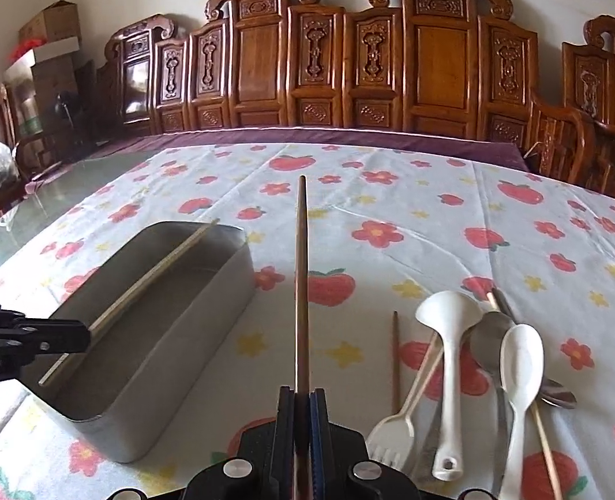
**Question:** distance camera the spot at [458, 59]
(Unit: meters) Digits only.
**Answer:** 1.039

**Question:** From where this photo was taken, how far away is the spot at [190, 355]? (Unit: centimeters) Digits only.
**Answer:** 22.5

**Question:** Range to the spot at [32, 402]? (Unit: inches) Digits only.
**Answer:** 8.5

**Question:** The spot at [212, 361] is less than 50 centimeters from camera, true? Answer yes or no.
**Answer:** Yes

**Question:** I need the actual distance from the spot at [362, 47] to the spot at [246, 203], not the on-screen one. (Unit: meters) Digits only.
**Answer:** 1.008

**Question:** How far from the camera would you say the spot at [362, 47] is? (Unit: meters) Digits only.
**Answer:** 1.153

